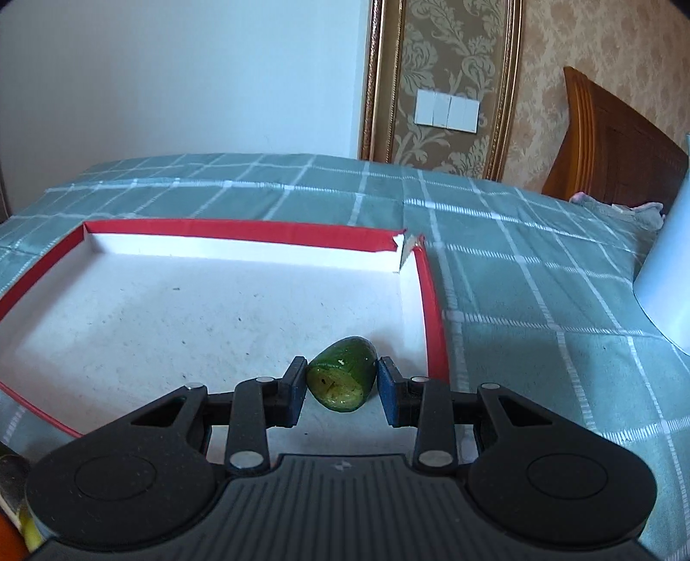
From where the camera stands, is the point at (x=149, y=275) or the point at (x=533, y=360) closer?
Answer:
point at (x=533, y=360)
How far apart, point to point, are the point at (x=525, y=375) and the point at (x=281, y=127), in inches? Round it. Number only.
Answer:
30
What's the distance between the point at (x=533, y=360) and the point at (x=334, y=234), in inches? Round it. Number only.
Answer:
7
